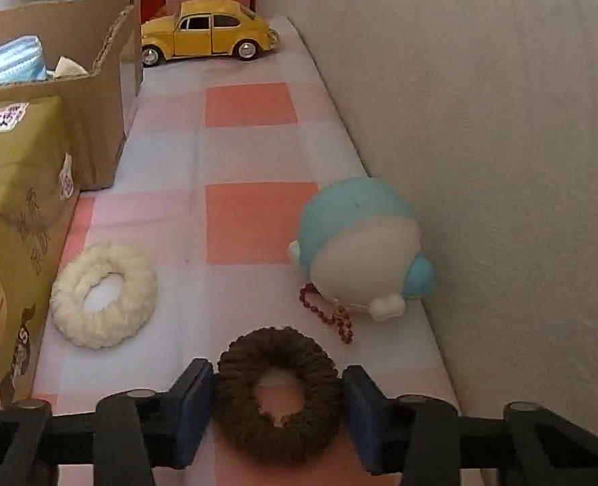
Query: How much further from the lens than the brown scrunchie at (278, 403) is the point at (405, 111) (millimeters)? Digits only.
Result: 71
Query: which one is more distant the point at (7, 136) or the point at (576, 404)
Result: point at (7, 136)
Query: Identify whichever of the point at (592, 211) and the point at (278, 251) lies farther from the camera.
Result: point at (278, 251)
Query: How much distance separates the camera from the point at (276, 334) (millimeters)? Digits only.
Result: 149
Query: For the log: distance between the brown scrunchie at (278, 403) and the point at (276, 334) (millimeters)? Digits only.
Result: 21
Query: Find the distance between the point at (592, 211) and the point at (585, 414). Answer in millimeters. Digits only.
Result: 50
